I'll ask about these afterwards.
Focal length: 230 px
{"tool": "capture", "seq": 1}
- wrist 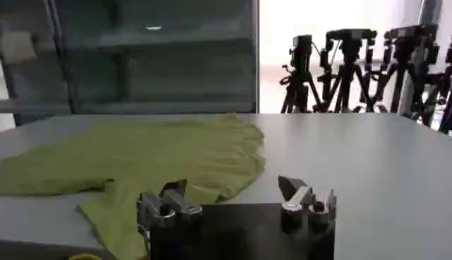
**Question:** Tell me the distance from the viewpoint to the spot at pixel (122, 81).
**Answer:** 116.1 cm

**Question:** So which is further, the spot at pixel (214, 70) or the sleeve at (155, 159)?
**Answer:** the spot at pixel (214, 70)

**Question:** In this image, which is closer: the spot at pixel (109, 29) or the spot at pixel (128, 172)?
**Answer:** the spot at pixel (128, 172)

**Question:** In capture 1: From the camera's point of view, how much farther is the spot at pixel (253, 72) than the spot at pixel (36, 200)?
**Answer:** 73.9 cm

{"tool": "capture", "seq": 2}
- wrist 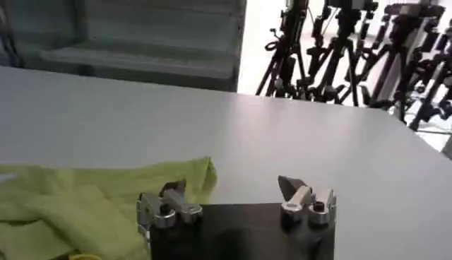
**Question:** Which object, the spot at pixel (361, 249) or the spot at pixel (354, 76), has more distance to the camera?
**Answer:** the spot at pixel (354, 76)

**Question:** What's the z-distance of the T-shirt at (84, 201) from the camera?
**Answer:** 28.2 cm

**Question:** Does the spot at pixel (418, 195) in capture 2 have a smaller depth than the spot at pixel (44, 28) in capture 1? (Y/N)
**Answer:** Y

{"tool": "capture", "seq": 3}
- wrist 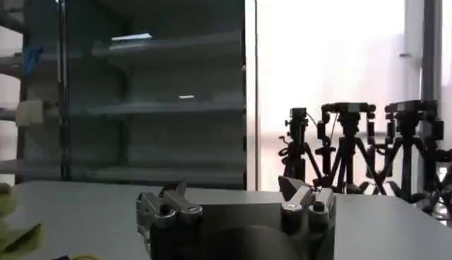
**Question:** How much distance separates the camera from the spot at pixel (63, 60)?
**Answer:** 120.9 cm

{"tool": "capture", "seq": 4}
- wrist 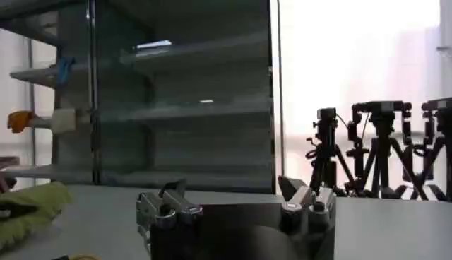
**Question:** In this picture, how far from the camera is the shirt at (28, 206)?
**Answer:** 41.2 cm

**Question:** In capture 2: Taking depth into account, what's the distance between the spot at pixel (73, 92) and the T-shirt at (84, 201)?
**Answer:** 38.9 cm

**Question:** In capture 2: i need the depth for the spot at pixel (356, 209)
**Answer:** 31.3 cm

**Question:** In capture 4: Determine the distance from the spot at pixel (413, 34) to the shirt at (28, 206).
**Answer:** 193.8 cm

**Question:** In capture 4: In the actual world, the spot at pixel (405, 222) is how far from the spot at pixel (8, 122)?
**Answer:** 215.8 cm

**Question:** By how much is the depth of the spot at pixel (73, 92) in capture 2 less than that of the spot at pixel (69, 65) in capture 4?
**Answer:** 94.0 cm

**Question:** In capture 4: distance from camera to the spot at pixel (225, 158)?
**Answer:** 153.2 cm

